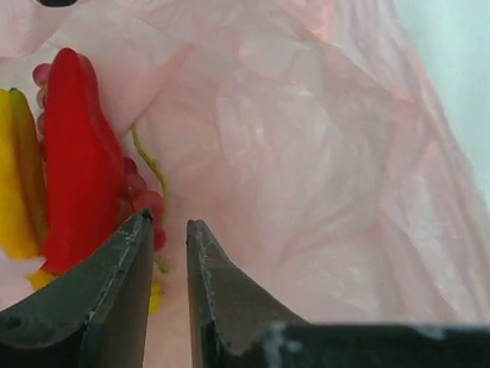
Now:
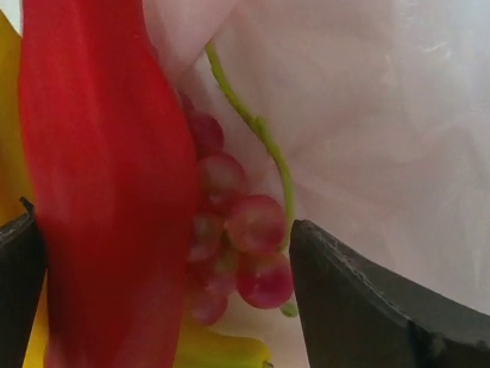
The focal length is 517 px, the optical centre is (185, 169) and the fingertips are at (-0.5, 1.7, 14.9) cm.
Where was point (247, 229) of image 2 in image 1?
[144, 205]
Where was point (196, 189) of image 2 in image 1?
[122, 187]
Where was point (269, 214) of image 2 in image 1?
[155, 199]
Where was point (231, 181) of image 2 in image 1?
[138, 185]
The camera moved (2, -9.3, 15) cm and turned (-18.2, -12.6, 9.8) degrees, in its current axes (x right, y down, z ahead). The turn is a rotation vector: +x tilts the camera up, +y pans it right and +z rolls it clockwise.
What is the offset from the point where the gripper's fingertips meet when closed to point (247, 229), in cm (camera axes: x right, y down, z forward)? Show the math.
Same point in image 1: (144, 205)
Lens distortion: small
Without the rotation = (144, 205) rotated by (18.2, 12.6, -9.8) degrees = (252, 35)
Parallax in y = 35 - 229 = -194 px
Pixels from centre = 35 - 169 = -134 px
Depth = (focal length * move down - pixels from centre * move ahead) / parallax = (517 * (-9.3) - (-134) * 15) / (-194) = (-4808.1 - (-2010)) / (-194) = -2798.1 / (-194) = 14.4 cm
Right of the camera = (x - centre x) * depth / focal length = (247 - 185) * 14.4 / 517 = 1.7 cm
Down from the camera = (y - centre y) * depth / focal length = (229 - 169) * 14.4 / 517 = 1.7 cm
From the fingertips = (right, down, depth) - fingertips = (1.7, 1.7, 14.4) - (-0.5, 1.7, 14.9) = (2.2, 0.0, -0.5) cm
Between the fingers? maybe
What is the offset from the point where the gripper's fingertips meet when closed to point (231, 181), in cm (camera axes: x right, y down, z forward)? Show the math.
Same point in image 1: (138, 185)
Lens distortion: small
Without the rotation = (138, 185) rotated by (18.2, 12.6, -9.8) degrees = (242, 15)
Parallax in y = 15 - 181 = -166 px
Pixels from centre = 15 - 169 = -154 px
Depth = (focal length * move down - pixels from centre * move ahead) / parallax = (517 * (-9.3) - (-154) * 15) / (-166) = (-4808.1 - (-2310)) / (-166) = -2498.1 / (-166) = 15.0 cm
Right of the camera = (x - centre x) * depth / focal length = (231 - 185) * 15.0 / 517 = 1.3 cm
Down from the camera = (y - centre y) * depth / focal length = (181 - 169) * 15.0 / 517 = 0.3 cm
From the fingertips = (right, down, depth) - fingertips = (1.3, 0.3, 15.0) - (-0.5, 1.7, 14.9) = (1.8, -1.4, 0.1) cm
Between the fingers? maybe
